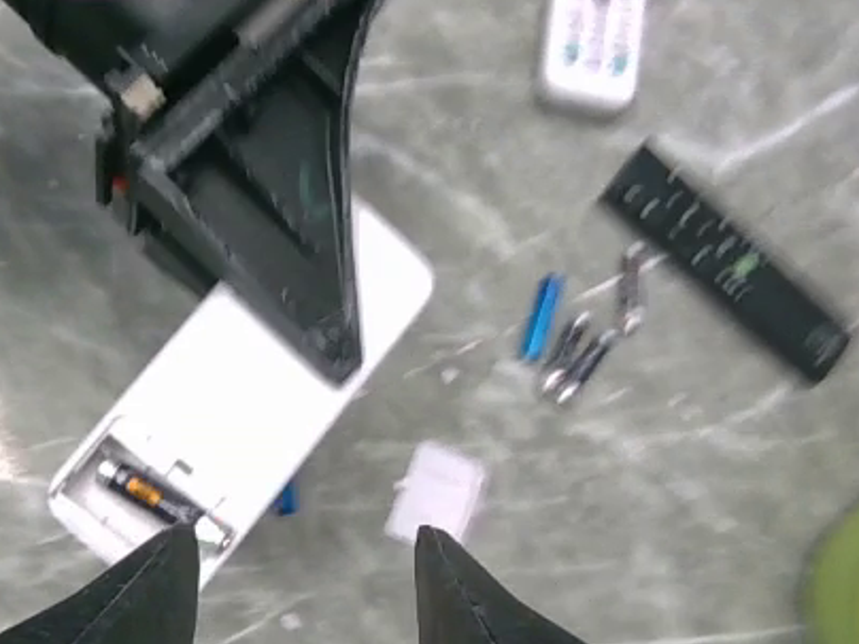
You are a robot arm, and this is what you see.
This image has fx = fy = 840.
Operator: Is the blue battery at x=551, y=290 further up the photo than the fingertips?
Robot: yes
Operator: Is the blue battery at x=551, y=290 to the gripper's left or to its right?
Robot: right
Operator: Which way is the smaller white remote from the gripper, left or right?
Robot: right
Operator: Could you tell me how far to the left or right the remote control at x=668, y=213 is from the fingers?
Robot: right by 173 mm
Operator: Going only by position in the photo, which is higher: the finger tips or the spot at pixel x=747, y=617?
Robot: the finger tips
